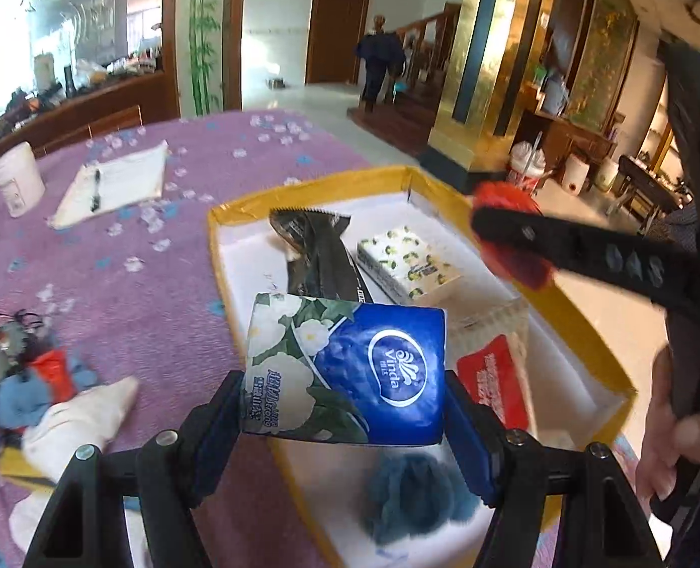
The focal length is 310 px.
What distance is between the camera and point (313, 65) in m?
3.886

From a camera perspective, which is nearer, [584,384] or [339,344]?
[339,344]

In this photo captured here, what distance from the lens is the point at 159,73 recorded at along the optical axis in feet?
2.467

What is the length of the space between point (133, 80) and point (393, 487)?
1272mm

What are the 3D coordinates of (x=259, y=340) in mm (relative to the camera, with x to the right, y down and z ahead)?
(-32, 20, 106)

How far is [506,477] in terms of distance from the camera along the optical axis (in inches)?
2.37

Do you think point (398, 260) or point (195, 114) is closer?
point (398, 260)

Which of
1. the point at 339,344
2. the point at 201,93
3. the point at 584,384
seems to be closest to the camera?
the point at 339,344

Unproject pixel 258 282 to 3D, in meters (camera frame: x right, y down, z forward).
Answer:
(-0.076, -0.001, 0.248)

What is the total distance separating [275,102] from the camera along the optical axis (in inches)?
128.55

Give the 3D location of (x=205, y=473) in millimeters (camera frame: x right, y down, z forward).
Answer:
(-39, 51, 66)

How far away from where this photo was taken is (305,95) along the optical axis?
11.721 ft

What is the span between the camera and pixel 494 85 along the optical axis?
145.2 cm

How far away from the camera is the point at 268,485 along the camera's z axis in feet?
0.473

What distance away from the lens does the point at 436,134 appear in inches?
79.67

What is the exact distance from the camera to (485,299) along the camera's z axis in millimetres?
252

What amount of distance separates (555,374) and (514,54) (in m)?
2.039

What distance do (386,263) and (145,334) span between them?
0.197 m

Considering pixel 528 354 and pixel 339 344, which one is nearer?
pixel 339 344

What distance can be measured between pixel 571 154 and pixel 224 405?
3720 millimetres

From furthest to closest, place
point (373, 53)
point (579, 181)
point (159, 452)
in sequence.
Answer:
point (579, 181), point (373, 53), point (159, 452)

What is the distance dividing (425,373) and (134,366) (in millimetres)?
200

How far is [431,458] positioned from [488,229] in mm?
117
